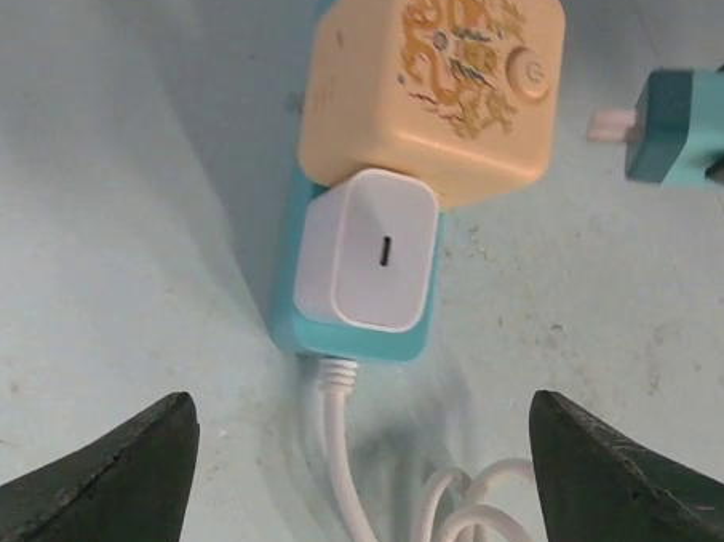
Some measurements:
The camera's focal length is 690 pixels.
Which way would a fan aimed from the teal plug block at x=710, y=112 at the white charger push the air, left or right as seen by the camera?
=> Left
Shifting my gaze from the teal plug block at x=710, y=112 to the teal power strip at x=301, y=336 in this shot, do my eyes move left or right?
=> Left
